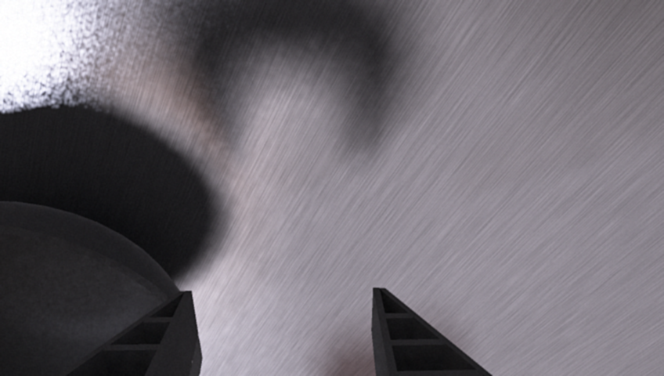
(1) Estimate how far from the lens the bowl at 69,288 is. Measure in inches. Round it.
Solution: 7 inches
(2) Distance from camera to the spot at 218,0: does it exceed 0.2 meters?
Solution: No
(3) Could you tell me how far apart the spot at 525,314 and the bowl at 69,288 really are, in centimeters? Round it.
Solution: 17 centimeters
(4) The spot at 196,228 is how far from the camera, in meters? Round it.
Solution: 0.18 meters
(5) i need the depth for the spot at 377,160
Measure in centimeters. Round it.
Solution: 16 centimeters
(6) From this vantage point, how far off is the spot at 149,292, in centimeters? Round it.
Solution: 19 centimeters
